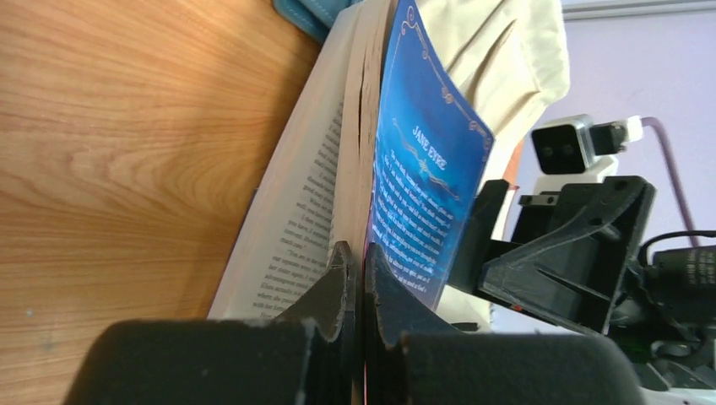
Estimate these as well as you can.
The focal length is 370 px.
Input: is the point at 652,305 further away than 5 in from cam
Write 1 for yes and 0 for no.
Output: 1
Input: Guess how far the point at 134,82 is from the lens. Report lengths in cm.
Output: 12.6
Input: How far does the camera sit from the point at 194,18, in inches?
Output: 5.5
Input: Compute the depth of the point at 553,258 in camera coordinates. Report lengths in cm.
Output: 20.8
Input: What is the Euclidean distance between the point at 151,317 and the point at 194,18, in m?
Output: 0.120
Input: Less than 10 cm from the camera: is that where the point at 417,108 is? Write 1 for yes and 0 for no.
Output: 0
